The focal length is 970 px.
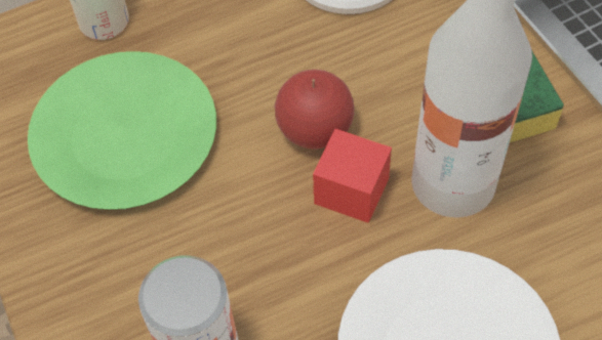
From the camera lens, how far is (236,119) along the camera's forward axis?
37.01 inches

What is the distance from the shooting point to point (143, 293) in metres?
0.710

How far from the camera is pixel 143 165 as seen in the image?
910 mm

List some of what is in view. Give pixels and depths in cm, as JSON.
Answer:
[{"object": "bottle", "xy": [472, 93], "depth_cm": 71.9}, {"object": "can", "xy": [190, 321], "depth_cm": 69.8}, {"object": "block", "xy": [352, 175], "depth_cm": 84.1}]

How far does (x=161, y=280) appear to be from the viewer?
71.6 centimetres

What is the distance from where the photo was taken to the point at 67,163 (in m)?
0.909

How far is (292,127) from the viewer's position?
0.876 metres

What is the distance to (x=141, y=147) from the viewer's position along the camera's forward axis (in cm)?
92.1

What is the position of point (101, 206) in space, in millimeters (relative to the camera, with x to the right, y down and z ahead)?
(-182, 33, 872)

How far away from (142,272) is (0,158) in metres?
0.194

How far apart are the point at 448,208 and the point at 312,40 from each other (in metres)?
0.239

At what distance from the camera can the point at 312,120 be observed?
0.867 meters

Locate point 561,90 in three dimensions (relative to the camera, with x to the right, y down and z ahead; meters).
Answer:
(0.249, -0.076, 0.946)
